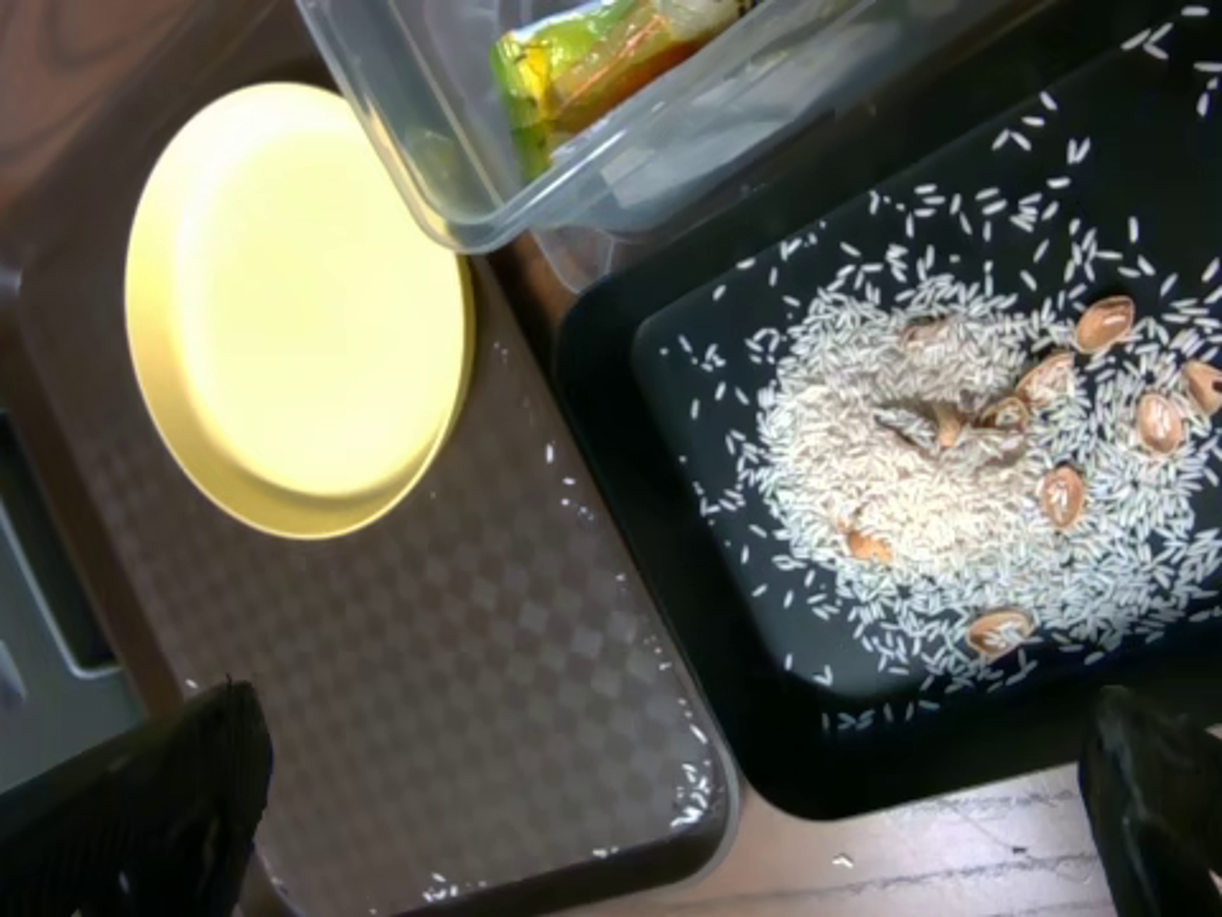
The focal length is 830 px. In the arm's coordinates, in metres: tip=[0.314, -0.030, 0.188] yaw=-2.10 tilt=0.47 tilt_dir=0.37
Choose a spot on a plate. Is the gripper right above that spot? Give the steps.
Plate: at (296, 296)
Going straight down, the gripper lands at: (887, 485)
Error right in the image ≈ -0.251 m
Error up in the image ≈ 0.065 m
Image right, in the arm's axes = (cos(yaw), sin(yaw)) = (cos(-2.10), sin(-2.10)) = (-0.505, -0.863)
Image up, in the arm's axes = (-sin(yaw), cos(yaw)) = (0.863, -0.505)
Move = error right × image right + error up × image up = -0.251 × (-0.505, -0.863) + 0.065 × (0.863, -0.505) = (0.183, 0.184) m
Goal = tip + move = (0.314, -0.030) + (0.183, 0.184) = (0.497, 0.154) m
Distance to move = √(0.183² + 0.184²) = 0.260 m
Lined up (within 0.02 m)? 0.260 ≥ 0.02, so no
